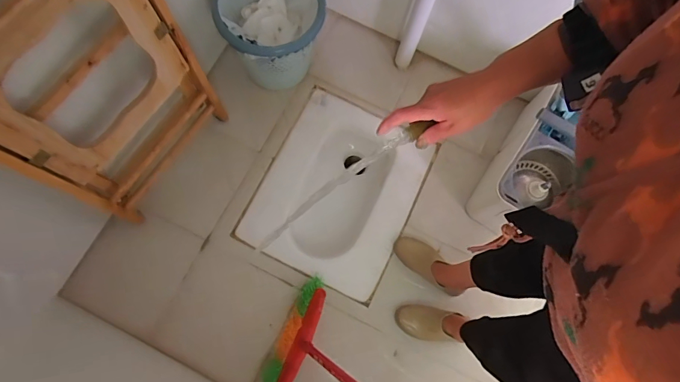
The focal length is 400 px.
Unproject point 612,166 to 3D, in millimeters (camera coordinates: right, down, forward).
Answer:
(160, -14, 235)

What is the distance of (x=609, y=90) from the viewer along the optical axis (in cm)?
25.4

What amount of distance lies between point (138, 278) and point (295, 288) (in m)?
0.403

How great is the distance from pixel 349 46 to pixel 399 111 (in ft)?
2.720

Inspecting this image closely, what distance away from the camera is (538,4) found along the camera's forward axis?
95.6 centimetres

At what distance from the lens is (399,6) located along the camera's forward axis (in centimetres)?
115.1

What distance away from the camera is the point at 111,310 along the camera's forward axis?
1.001m

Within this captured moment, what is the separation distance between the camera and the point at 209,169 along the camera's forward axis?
1.120m

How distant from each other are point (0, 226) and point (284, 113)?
2.371ft

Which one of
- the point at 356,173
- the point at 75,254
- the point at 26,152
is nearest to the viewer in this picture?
the point at 26,152

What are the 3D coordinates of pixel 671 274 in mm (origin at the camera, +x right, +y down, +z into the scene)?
(154, 39, 187)

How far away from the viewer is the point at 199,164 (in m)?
1.105

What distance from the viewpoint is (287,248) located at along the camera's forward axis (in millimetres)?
1093

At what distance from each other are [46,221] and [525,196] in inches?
45.47

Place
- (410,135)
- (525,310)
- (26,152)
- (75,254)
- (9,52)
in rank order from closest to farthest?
(410,135)
(9,52)
(26,152)
(525,310)
(75,254)

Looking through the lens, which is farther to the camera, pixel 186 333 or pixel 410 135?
pixel 186 333

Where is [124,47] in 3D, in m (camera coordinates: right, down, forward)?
(-0.451, -0.301, 0.839)

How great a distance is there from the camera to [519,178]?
3.457ft

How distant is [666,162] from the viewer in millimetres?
199

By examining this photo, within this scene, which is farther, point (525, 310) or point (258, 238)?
point (258, 238)

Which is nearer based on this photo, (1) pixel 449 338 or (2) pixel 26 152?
(2) pixel 26 152

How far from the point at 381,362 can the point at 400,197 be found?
449mm

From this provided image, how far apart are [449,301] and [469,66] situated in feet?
2.240
